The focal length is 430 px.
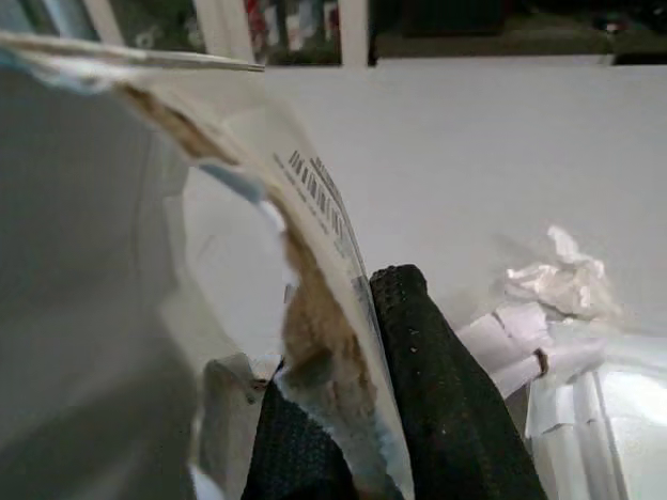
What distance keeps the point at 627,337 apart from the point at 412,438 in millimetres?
236

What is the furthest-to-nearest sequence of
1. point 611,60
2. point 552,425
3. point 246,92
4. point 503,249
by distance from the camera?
point 611,60 > point 503,249 > point 552,425 > point 246,92

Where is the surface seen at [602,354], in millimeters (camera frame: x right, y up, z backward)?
(143, -56, -230)

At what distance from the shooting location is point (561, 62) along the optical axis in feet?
2.86

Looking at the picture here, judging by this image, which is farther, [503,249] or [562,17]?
[562,17]

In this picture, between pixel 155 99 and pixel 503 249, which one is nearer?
pixel 155 99

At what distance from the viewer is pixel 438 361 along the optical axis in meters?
0.07

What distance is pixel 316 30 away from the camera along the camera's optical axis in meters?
1.01

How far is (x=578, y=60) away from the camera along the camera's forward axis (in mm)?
870

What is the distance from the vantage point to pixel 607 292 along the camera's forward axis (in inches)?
10.22

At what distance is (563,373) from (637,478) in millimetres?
52

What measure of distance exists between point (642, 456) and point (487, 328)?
0.279 feet

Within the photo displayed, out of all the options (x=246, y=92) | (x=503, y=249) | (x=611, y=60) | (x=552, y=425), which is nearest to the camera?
(x=246, y=92)

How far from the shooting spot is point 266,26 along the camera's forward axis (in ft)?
3.29

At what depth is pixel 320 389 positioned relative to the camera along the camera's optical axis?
61 mm

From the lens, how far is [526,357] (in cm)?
21.8

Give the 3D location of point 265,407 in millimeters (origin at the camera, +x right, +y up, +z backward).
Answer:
(-10, -24, -67)

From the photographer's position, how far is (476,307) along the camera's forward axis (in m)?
0.29

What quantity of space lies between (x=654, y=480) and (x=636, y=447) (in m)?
0.01

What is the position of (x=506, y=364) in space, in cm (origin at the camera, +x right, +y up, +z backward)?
(8.7, -5.8, -21.7)

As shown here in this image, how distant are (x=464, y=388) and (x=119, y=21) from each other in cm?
125.5

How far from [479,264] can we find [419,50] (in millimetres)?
742

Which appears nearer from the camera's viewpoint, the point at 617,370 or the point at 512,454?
the point at 512,454
